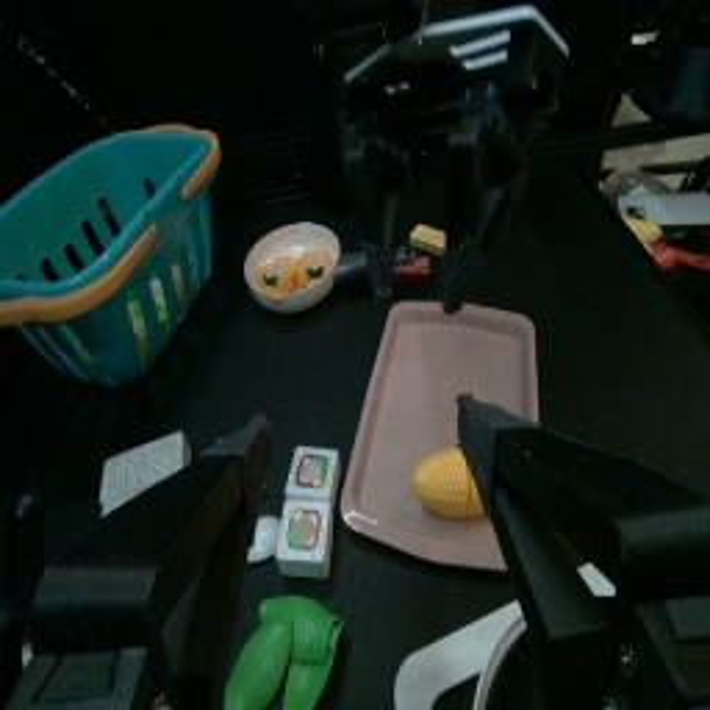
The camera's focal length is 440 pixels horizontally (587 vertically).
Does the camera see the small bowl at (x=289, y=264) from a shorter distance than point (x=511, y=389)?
no
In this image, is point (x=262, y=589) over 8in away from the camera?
yes
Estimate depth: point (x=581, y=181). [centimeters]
roughly 61.0cm
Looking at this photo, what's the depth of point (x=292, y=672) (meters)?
roughly 0.284m
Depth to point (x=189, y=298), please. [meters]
roughly 0.517m
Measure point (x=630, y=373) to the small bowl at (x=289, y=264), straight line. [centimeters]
roughly 38.5cm
